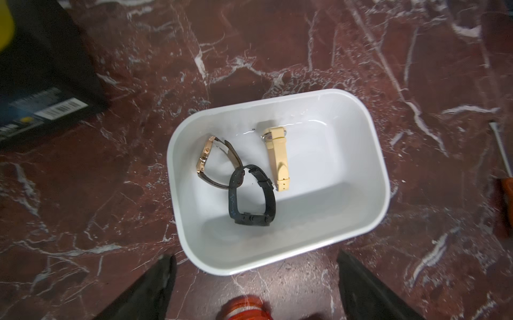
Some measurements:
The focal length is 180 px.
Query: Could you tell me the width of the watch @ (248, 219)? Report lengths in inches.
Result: 2.4 inches wide.
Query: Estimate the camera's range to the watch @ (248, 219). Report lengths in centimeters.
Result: Close to 20.8 centimeters.
